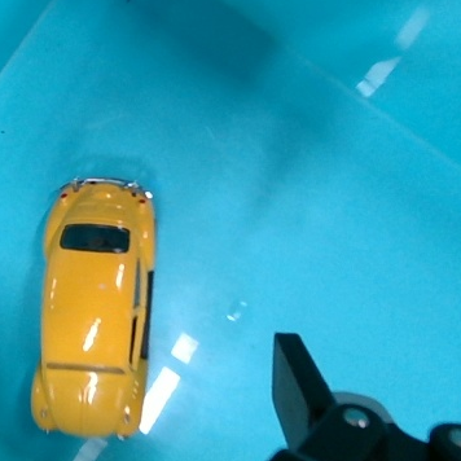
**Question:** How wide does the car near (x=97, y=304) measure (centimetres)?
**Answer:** 4.4 centimetres

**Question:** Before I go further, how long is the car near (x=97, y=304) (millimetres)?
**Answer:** 104 millimetres

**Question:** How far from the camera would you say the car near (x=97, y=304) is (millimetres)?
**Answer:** 191 millimetres

